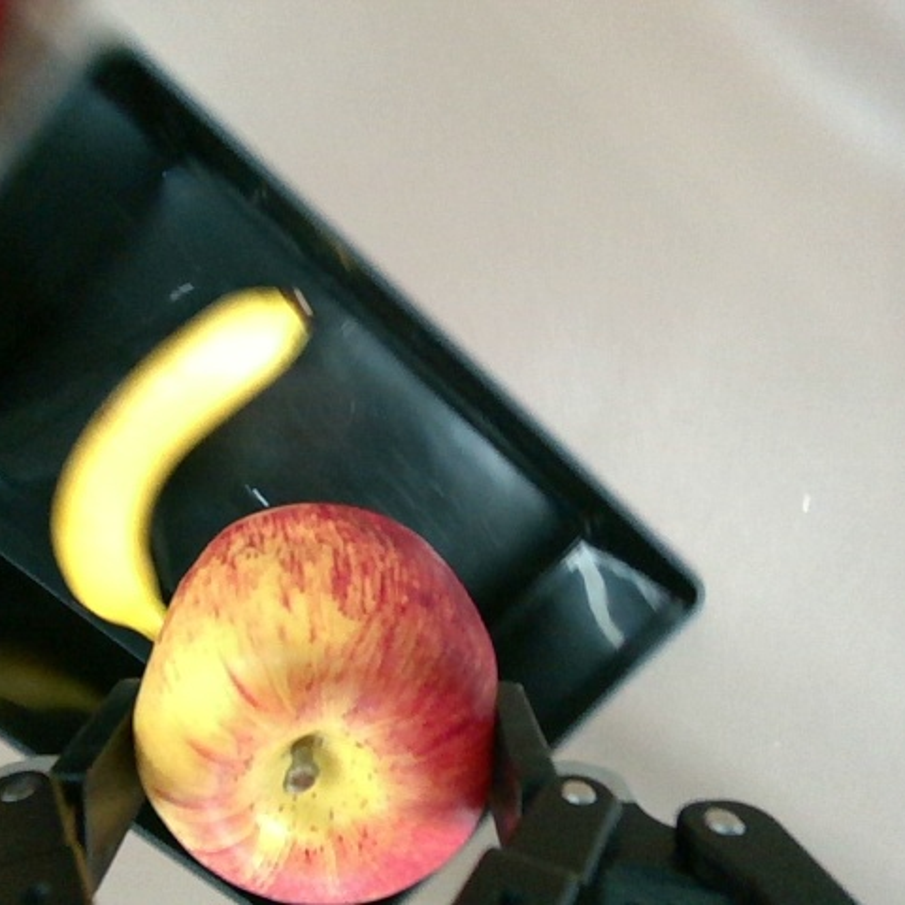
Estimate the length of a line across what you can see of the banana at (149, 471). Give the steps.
Actual size ≈ 17.3 cm
Edges: (82, 604), (242, 291)
Size in pixels = √((242 − 82)² + (604 − 291)²) = 352 px
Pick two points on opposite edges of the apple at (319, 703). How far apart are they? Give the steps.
Actual size ≈ 6.6 cm
Edges: (140, 690), (493, 716)
Size in pixels = √((493 − 140)² + (716 − 690)²) = 354 px
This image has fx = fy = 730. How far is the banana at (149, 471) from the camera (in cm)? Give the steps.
Depth = focal length × actual size ÷ size in pixels = 730 × 17.3 ÷ 352 = 35.9 cm
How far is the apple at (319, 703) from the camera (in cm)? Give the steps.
Depth = focal length × actual size ÷ size in pixels = 730 × 6.6 ÷ 354 = 13.6 cm
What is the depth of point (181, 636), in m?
0.13
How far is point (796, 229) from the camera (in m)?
0.37
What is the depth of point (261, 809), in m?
0.13
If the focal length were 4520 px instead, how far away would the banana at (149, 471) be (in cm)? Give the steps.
Depth = focal length × actual size ÷ size in pixels = 4520 × 17.3 ÷ 352 = 222.1 cm
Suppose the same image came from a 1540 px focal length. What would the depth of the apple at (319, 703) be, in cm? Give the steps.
Depth = focal length × actual size ÷ size in pixels = 1540 × 6.6 ÷ 354 = 28.7 cm
